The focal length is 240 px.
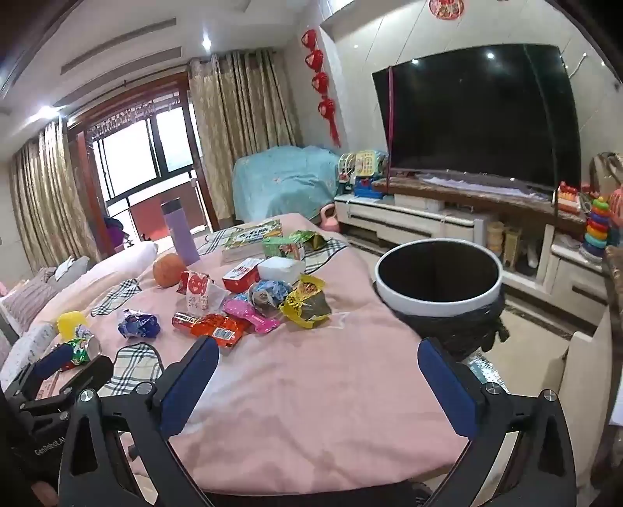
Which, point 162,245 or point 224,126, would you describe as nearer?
point 224,126

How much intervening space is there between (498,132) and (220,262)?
50.21 inches

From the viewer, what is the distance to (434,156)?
116.1 centimetres

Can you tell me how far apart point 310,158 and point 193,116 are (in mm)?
1512

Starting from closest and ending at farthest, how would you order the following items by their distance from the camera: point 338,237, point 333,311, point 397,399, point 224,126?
point 397,399
point 333,311
point 338,237
point 224,126

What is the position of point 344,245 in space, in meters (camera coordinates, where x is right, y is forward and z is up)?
(0.062, 0.517, 0.050)

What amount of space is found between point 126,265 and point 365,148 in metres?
2.067

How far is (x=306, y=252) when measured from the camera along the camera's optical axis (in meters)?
0.518

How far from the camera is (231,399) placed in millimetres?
217

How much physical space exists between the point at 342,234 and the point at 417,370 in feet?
5.891

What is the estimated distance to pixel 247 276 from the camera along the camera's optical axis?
42.9 cm

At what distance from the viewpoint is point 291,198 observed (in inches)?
69.70

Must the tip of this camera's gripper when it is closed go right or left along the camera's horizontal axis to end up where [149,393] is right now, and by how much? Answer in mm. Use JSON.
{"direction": "left", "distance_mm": 58}

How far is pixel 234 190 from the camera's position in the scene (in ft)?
7.594

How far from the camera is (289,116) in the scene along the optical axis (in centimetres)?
242.4

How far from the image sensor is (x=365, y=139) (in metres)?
1.759

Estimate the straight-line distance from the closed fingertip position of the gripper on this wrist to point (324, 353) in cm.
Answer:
14.5

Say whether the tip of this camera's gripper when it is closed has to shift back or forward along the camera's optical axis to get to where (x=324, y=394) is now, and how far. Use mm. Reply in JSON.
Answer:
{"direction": "forward", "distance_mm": 82}

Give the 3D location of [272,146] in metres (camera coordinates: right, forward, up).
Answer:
(-0.501, 2.473, 1.400)

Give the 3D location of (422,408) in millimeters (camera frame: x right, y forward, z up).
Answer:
(94, 172, -125)

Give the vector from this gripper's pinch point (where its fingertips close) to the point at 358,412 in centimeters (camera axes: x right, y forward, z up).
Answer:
(3.7, 5.7, -9.3)

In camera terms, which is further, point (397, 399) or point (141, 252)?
point (141, 252)

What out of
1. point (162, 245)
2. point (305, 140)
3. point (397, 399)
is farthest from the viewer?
point (162, 245)

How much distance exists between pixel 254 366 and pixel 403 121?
150.4 cm

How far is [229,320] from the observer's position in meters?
0.307

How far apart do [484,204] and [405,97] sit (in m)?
0.787

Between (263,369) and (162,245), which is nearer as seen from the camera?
(263,369)
